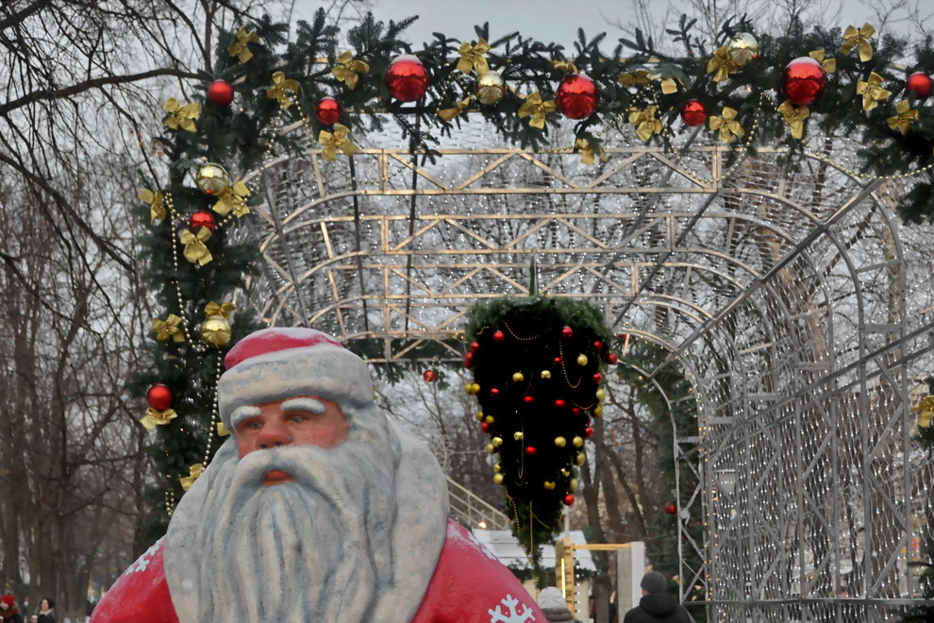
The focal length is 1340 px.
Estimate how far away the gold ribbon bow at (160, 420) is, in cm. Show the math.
Edge pixels: (140, 422), (174, 410)
Physical span: about 16.0 cm
Span in the image = sqrt((174 - 140)^2 + (422 - 410)^2) = 36 px
Distance = focal length * physical span / span in the image = 1340 * 16.0 / 36 = 595.6 cm
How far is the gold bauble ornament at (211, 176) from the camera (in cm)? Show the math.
Edge pixels: (195, 178), (229, 178)
Physical span: about 15.0 cm
Span in the image = 229 - 195 = 34 px
Distance = focal length * physical span / span in the image = 1340 * 15.0 / 34 = 591.2 cm
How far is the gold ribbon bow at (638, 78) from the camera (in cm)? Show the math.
Edge pixels: (618, 81), (654, 75)
Physical span: about 16.9 cm
Span in the image = sqrt((654 - 618)^2 + (81 - 75)^2) = 36 px
Distance = focal length * physical span / span in the image = 1340 * 16.9 / 36 = 629.1 cm
